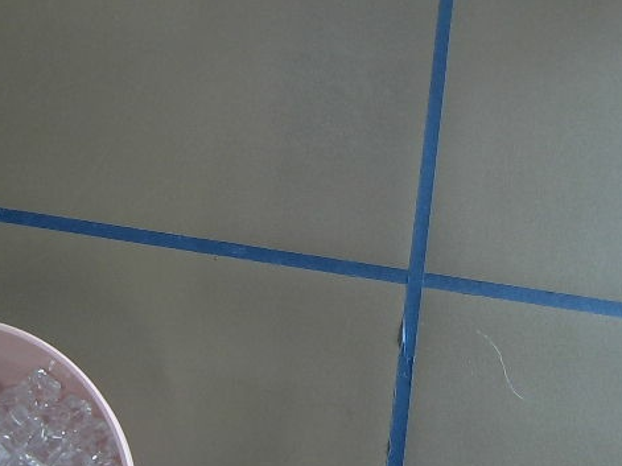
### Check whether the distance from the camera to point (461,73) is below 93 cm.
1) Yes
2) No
1) Yes

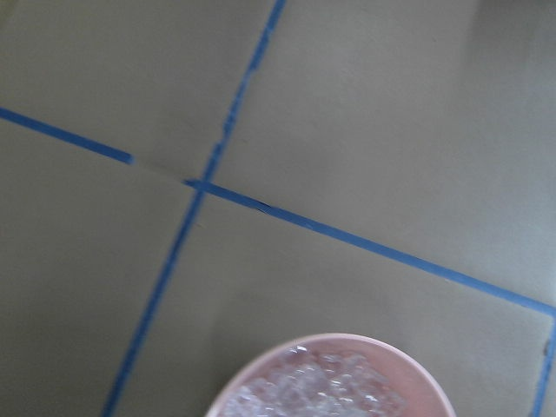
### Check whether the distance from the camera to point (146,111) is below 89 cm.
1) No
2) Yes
2) Yes

